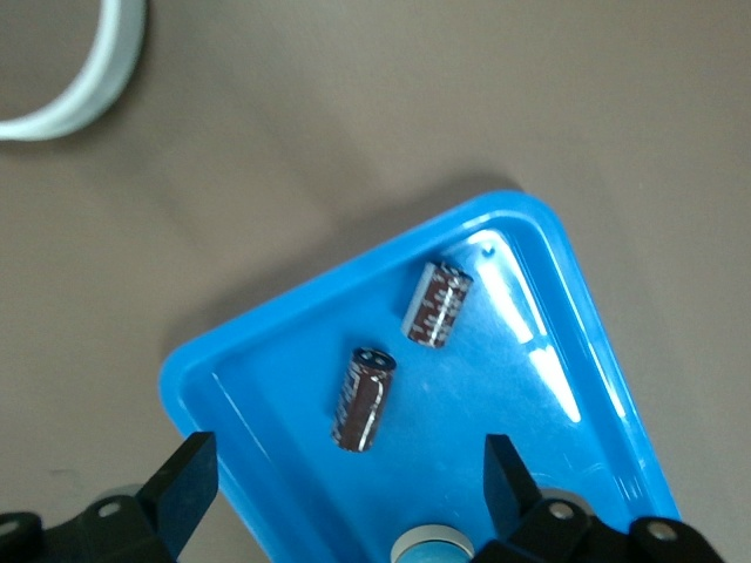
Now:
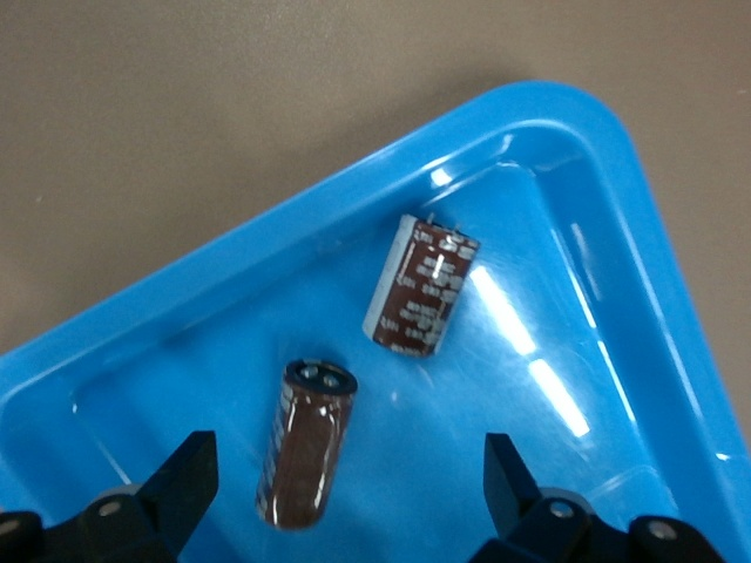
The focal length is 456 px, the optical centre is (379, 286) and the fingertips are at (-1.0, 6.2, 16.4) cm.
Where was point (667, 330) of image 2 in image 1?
[588, 340]
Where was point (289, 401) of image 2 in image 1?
[356, 373]
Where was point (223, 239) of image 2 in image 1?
[313, 281]
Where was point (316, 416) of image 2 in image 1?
[371, 382]
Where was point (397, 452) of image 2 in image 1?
[419, 407]
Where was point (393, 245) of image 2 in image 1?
[420, 280]
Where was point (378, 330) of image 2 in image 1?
[411, 331]
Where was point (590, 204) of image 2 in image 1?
[540, 259]
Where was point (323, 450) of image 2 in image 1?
[374, 403]
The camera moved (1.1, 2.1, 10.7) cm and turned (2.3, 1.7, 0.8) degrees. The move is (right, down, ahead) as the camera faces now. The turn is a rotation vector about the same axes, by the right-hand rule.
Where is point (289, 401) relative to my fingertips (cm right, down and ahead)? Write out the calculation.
Same point in image 1: (356, 373)
Lens distortion: small
With the camera's turn undone = (356, 373) rotated by (-2.3, -1.7, -0.8) degrees = (344, 393)
Parallax in x = 344 - 289 = 55 px
Pixels from centre = 344 - 379 = -35 px
Depth = (focal length · move right - pixels from centre · move ahead) / parallax = (456 · 1.1 - (-35) · 10.7) / 55 = (501.6 - (-374.5)) / 55 = 876.1 / 55 = 15.9 cm
Right of the camera = (x - centre x) · depth / focal length = (289 - 379) · 15.9 / 456 = -3.1 cm
Down from the camera = (y - centre y) · depth / focal length = (401 - 286) · 15.9 / 456 = 4.0 cm
Offset = (right, down, depth) - fingertips = (-3.1, 4.0, 15.9) - (-1.0, 6.2, 16.4) = (-2.1, -2.2, -0.5) cm
Is that point where the fingertips would close? no
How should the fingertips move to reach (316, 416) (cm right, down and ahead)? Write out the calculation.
Same point in image 1: (371, 382)
Lens distortion: small
With the camera's turn undone = (371, 382) rotated by (-2.3, -1.7, -0.8) degrees = (359, 402)
Parallax in x = 359 - 316 = 43 px
Pixels from centre = 359 - 379 = -20 px
Depth = (focal length · move right - pixels from centre · move ahead) / parallax = (456 · 1.1 - (-20) · 10.7) / 43 = (501.6 - (-214)) / 43 = 715.6 / 43 = 16.6 cm
Right of the camera = (x - centre x) · depth / focal length = (316 - 379) · 16.6 / 456 = -2.3 cm
Down from the camera = (y - centre y) · depth / focal length = (416 - 286) · 16.6 / 456 = 4.7 cm
Offset = (right, down, depth) - fingertips = (-2.3, 4.7, 16.6) - (-1.0, 6.2, 16.4) = (-1.3, -1.5, 0.2) cm
Is that point where the fingertips would close? maybe
